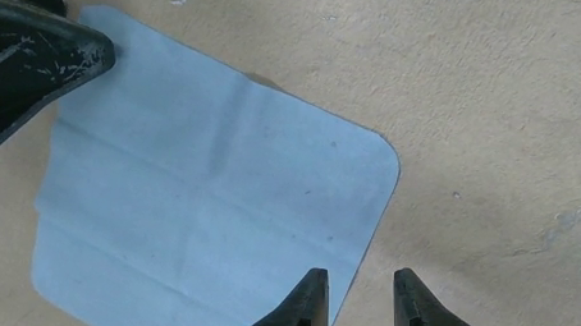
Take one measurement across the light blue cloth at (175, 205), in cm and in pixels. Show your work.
True size ≈ 13.6 cm
Endpoints: (51, 147), (347, 287)
Size in the image = √((347 - 51)² + (287 - 147)²) = 327 px
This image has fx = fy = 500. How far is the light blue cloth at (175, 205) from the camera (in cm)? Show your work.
Distance = focal length × true size / size in the image = 500 × 13.6 / 327 = 20.8 cm
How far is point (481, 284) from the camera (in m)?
0.18
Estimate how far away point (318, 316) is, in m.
0.11
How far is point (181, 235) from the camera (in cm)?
20.3
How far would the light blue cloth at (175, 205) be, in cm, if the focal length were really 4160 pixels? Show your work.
Distance = focal length × true size / size in the image = 4160 × 13.6 / 327 = 173.0 cm
